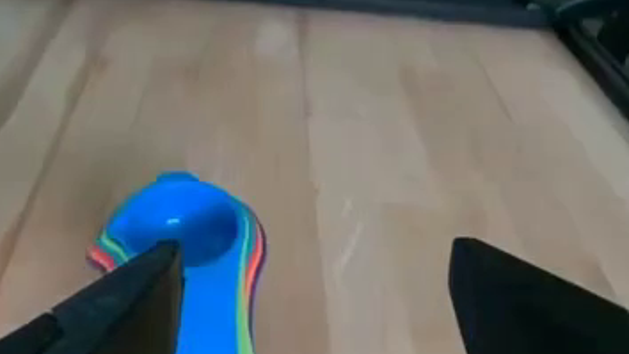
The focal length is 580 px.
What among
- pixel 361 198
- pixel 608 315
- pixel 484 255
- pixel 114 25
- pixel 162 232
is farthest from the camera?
pixel 114 25

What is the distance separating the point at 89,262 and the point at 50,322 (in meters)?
0.279

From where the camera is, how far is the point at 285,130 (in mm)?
458

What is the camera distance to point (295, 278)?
0.345 meters

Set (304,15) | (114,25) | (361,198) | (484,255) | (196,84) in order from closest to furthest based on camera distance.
(484,255), (361,198), (196,84), (114,25), (304,15)

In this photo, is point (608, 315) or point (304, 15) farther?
point (304, 15)

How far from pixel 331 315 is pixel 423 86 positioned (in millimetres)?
282

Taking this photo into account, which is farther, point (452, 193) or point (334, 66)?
point (334, 66)

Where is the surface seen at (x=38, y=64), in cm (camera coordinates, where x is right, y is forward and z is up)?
(-24.0, 47.4, 9.7)

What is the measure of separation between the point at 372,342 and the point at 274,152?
169 millimetres

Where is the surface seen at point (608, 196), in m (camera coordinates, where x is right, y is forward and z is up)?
(0.220, 0.456, -0.014)

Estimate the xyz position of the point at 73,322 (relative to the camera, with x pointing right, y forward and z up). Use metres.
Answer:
(-0.030, 0.069, -0.018)

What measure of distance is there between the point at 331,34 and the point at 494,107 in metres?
0.178

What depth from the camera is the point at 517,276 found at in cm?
8.9

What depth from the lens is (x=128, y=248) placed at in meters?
0.262

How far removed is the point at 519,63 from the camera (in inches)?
23.92

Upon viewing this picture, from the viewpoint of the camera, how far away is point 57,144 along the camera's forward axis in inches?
15.79

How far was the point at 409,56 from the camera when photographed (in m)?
0.585

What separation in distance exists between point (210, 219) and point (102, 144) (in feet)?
0.559

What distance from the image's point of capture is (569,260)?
1.295ft

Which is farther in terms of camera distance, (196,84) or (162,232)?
(196,84)

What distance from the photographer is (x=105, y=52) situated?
506mm
